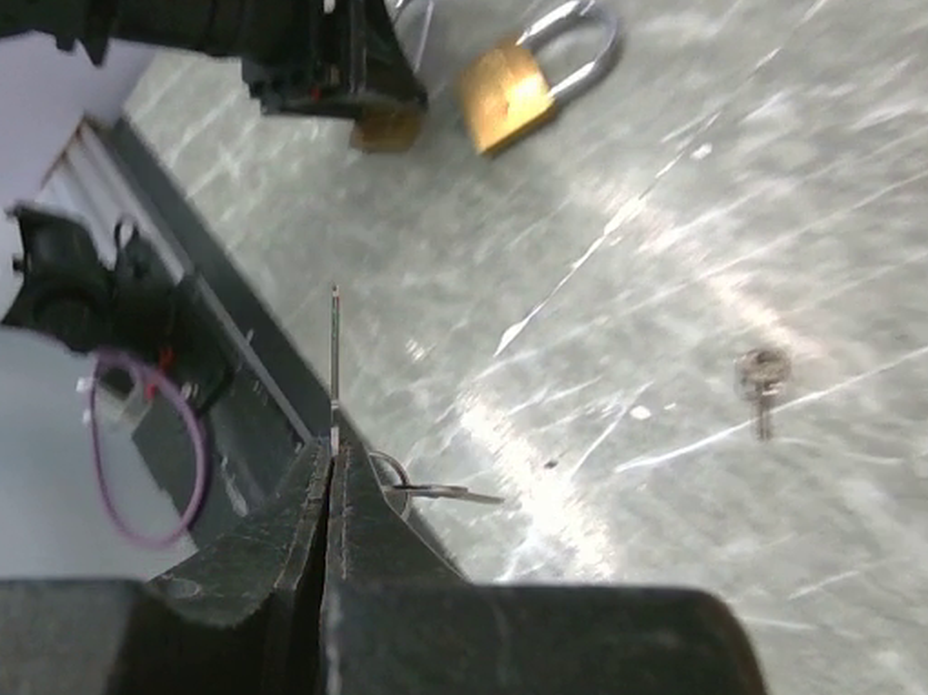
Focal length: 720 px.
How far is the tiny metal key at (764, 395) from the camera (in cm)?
34.8
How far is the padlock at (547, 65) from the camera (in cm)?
41.2
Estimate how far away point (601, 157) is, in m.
0.41
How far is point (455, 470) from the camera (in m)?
0.42
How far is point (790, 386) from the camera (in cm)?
33.1
